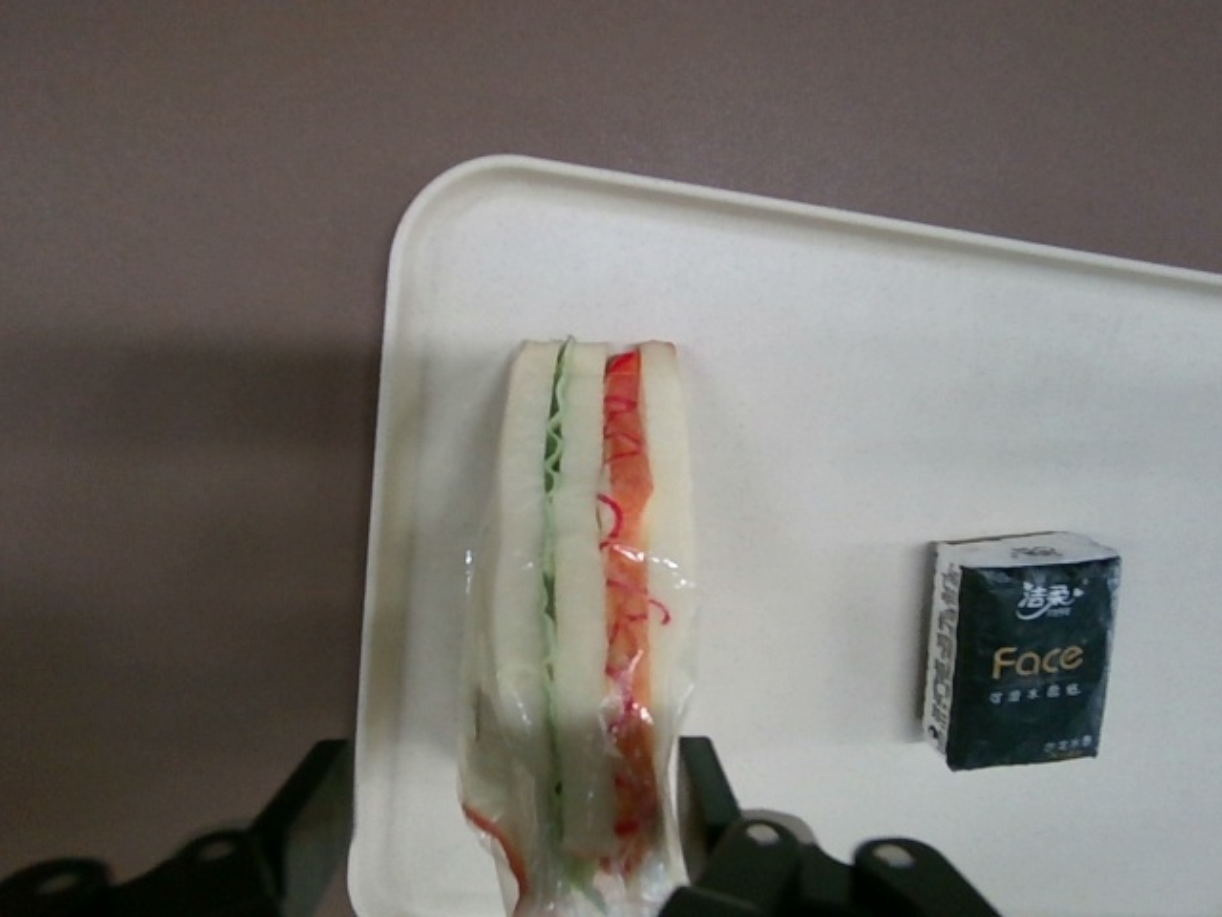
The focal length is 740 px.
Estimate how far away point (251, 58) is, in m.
0.202
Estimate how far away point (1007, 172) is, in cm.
23.1
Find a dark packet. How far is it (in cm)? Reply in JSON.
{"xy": [1016, 652], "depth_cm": 23.6}
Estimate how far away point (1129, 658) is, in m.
0.273
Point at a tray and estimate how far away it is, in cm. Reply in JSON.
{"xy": [821, 344], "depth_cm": 23.5}
